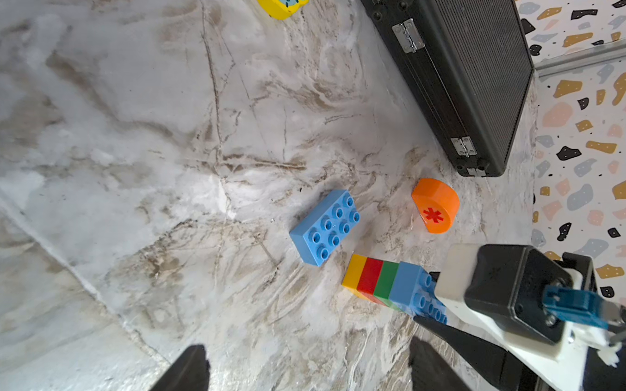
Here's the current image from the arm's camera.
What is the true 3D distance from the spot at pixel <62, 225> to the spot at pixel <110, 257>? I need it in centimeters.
2.9 centimeters
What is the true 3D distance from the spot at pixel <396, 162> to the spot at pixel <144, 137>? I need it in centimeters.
26.9 centimeters
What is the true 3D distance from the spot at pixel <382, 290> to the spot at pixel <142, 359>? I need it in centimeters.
18.3 centimeters
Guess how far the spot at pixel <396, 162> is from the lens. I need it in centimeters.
36.8 centimeters
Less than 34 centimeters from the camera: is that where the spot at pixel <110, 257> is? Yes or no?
yes
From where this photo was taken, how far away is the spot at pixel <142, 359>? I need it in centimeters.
19.5 centimeters
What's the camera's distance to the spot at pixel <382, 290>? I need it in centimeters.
27.3 centimeters
